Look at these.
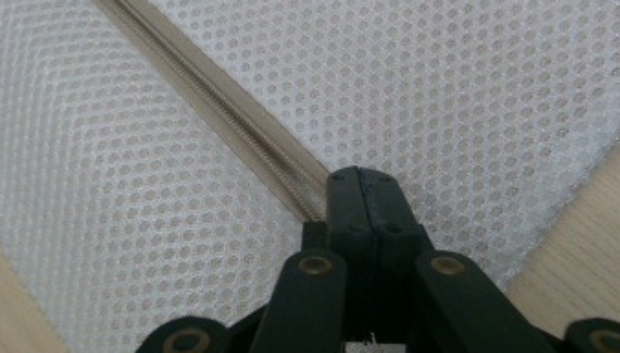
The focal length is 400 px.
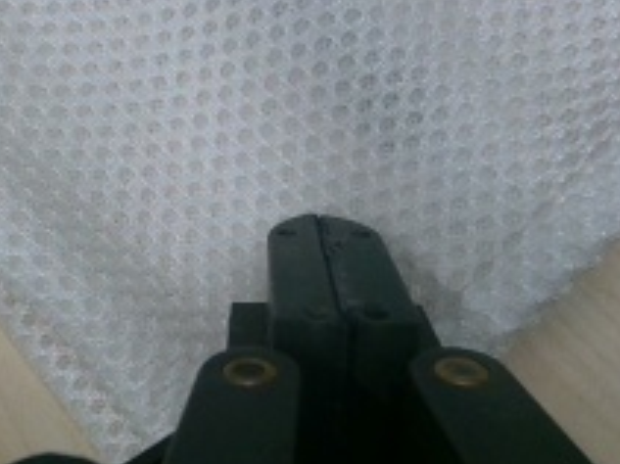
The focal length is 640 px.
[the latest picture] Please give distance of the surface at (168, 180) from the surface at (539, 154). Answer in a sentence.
The 3D distance between the surface at (168, 180) and the surface at (539, 154) comes to 5.9 centimetres.
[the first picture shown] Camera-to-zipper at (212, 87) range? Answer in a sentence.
The camera is separated from the zipper at (212, 87) by 11.3 centimetres.
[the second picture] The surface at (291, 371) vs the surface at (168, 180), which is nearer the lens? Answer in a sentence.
From the camera's viewpoint, the closer of the surface at (291, 371) and the surface at (168, 180) is the surface at (291, 371).
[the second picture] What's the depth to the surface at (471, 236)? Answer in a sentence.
Seen from the camera, the surface at (471, 236) lies at a depth of 10.0 centimetres.
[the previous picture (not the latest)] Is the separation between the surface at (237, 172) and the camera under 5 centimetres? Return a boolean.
False
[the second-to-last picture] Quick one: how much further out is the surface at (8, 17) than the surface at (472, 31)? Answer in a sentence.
How much farther the surface at (8, 17) is than the surface at (472, 31) from the camera: 3.5 centimetres.
